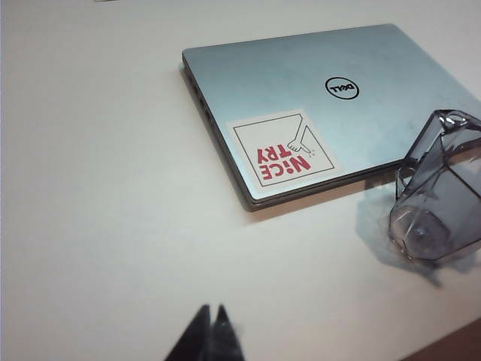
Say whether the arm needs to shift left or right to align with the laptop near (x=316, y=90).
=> Right
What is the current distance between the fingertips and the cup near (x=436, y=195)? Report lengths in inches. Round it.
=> 9 inches
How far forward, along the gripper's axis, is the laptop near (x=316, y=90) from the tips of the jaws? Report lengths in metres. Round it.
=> 0.33 metres
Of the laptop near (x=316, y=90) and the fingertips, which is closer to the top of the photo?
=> The laptop near (x=316, y=90)
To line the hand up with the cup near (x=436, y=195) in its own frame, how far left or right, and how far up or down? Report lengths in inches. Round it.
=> 6 inches right; 2 inches down
